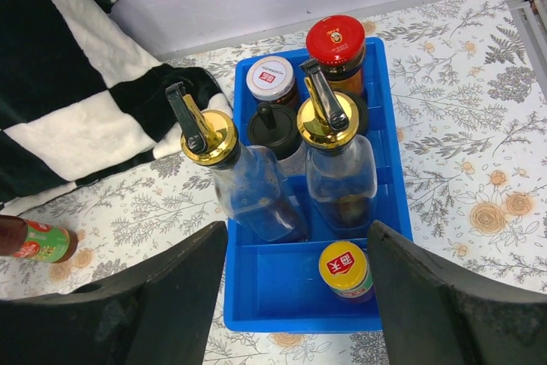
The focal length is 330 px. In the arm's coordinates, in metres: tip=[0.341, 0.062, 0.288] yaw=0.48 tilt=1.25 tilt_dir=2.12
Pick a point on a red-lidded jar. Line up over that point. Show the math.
Red-lidded jar: at (335, 38)
Where the gripper would land: (323, 256)
Error right in the image ~ 0.013 m
Error up in the image ~ 0.246 m
Image right, in the arm's axes = (cos(yaw), sin(yaw)) = (cos(0.48), sin(0.48)) = (0.887, 0.462)
Image up, in the arm's axes = (-sin(yaw), cos(yaw)) = (-0.462, 0.887)
Move = error right * image right + error up * image up = 0.013 * (0.887, 0.462) + 0.246 * (-0.462, 0.887) = (-0.102, 0.224) m
Goal = tip + move = (0.341, 0.062) + (-0.102, 0.224) = (0.239, 0.286) m
Length of the move = sqrt((-0.102)**2 + 0.224**2) = 0.246 m
Lined up to begin with (within 0.02 m)? 0.246 >= 0.02, so no
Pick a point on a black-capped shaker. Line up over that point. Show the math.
Black-capped shaker: at (273, 129)
Where the gripper would land: (323, 256)
Error right in the image ~ -0.061 m
Error up in the image ~ 0.154 m
Image right, in the arm's axes = (cos(yaw), sin(yaw)) = (cos(0.48), sin(0.48)) = (0.887, 0.462)
Image up, in the arm's axes = (-sin(yaw), cos(yaw)) = (-0.462, 0.887)
Move = error right * image right + error up * image up = -0.061 * (0.887, 0.462) + 0.154 * (-0.462, 0.887) = (-0.125, 0.108) m
Goal = tip + move = (0.341, 0.062) + (-0.125, 0.108) = (0.216, 0.170) m
Length of the move = sqrt((-0.125)**2 + 0.108**2) = 0.165 m
Lined up to begin with (within 0.02 m)? 0.165 >= 0.02, so no
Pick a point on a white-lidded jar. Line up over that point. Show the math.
White-lidded jar: at (270, 77)
Where the gripper would land: (323, 256)
Error right in the image ~ -0.073 m
Error up in the image ~ 0.237 m
Image right, in the arm's axes = (cos(yaw), sin(yaw)) = (cos(0.48), sin(0.48)) = (0.887, 0.462)
Image up, in the arm's axes = (-sin(yaw), cos(yaw)) = (-0.462, 0.887)
Move = error right * image right + error up * image up = -0.073 * (0.887, 0.462) + 0.237 * (-0.462, 0.887) = (-0.174, 0.176) m
Goal = tip + move = (0.341, 0.062) + (-0.174, 0.176) = (0.167, 0.238) m
Length of the move = sqrt((-0.174)**2 + 0.176**2) = 0.247 m
Lined up to begin with (within 0.02 m)? 0.247 >= 0.02, so no
